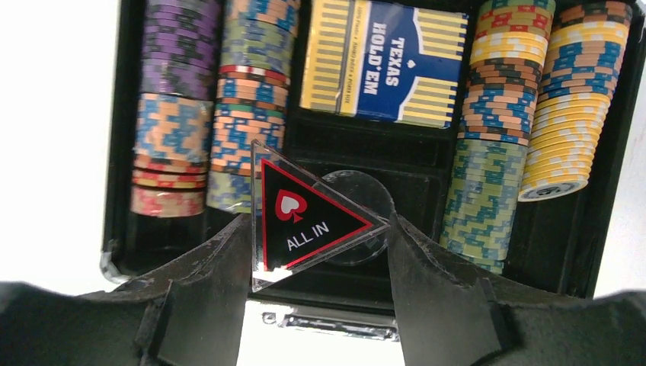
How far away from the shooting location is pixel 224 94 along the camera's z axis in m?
0.176

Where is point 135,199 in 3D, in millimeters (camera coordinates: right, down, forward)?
(-106, 9, 181)

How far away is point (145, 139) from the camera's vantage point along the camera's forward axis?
0.175m

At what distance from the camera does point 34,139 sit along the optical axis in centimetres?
21.8

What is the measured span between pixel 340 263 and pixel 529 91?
0.149 m

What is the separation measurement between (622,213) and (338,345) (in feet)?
0.742

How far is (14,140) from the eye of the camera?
0.218m

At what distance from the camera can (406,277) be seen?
110 mm

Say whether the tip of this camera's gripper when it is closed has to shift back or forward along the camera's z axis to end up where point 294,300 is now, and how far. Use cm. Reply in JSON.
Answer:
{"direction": "forward", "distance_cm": 4.4}

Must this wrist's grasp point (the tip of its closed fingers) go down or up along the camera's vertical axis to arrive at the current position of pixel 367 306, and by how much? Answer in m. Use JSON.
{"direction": "down", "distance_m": 0.056}

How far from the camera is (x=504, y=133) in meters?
0.179

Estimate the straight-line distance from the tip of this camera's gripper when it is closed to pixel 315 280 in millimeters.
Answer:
68

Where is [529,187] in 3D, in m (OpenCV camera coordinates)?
(0.122, 0.002, 0.196)

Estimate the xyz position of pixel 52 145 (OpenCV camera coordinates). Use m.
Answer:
(-0.184, -0.025, 0.219)

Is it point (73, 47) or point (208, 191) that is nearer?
point (208, 191)

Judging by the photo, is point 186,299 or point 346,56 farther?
point 346,56

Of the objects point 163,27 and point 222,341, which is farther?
point 163,27

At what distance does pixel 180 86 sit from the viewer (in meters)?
0.173

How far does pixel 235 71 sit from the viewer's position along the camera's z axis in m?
0.172

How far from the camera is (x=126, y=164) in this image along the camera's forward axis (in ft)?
0.621

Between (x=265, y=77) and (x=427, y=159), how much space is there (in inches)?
4.37

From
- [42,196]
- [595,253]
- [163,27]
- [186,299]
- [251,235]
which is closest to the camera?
[186,299]

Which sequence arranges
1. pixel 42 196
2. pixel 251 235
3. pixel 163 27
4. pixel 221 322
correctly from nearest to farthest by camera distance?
pixel 221 322 < pixel 251 235 < pixel 163 27 < pixel 42 196

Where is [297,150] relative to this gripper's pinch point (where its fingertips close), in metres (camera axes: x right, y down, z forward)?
(-0.016, -0.037, 0.052)

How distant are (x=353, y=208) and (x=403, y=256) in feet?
0.116

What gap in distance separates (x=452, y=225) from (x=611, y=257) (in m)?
0.142

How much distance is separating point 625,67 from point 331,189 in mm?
191
